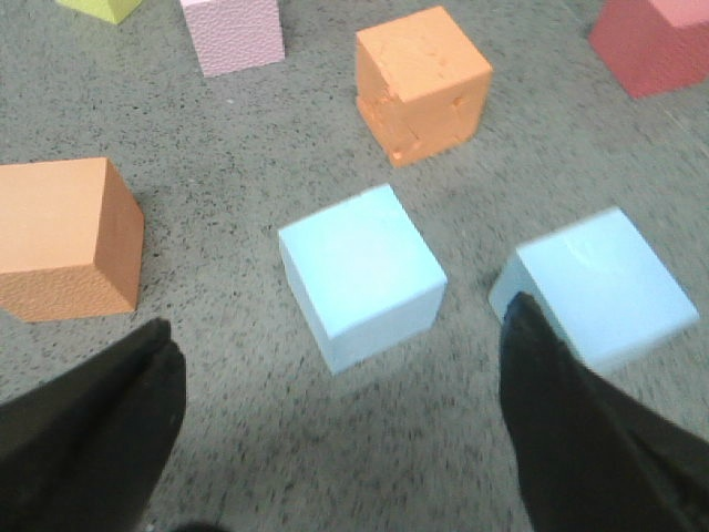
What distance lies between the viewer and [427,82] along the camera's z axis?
30.2cm

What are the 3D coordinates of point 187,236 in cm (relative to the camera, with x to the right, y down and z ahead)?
(-9.9, -0.3, 32.3)

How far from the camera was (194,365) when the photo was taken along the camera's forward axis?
0.934 feet

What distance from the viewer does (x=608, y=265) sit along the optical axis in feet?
0.81

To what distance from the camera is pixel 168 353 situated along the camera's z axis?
0.325ft

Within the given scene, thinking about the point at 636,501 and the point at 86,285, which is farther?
the point at 86,285

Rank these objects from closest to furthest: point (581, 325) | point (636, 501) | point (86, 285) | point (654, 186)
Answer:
point (636, 501) → point (581, 325) → point (86, 285) → point (654, 186)

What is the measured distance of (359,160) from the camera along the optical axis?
352 mm

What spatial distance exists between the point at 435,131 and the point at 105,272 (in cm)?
20.1

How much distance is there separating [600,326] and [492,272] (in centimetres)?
8.5

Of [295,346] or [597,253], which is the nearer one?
[597,253]

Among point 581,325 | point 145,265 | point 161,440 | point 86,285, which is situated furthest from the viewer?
point 145,265

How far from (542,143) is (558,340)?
0.29 meters

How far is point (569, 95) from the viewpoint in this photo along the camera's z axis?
1.249 ft

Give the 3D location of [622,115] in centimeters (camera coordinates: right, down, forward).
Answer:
(18.1, -8.5, 37.2)

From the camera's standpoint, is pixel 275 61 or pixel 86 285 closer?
pixel 86 285

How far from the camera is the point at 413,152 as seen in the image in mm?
342

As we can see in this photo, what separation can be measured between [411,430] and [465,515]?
0.144 feet

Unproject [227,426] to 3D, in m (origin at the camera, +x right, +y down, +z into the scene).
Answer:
(-0.063, 0.091, 0.270)

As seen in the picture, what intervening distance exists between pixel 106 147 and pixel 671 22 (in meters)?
0.36

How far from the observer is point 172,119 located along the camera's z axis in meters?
0.37

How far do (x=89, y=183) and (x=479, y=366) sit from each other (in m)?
0.22

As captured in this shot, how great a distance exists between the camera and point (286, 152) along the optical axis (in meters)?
0.35
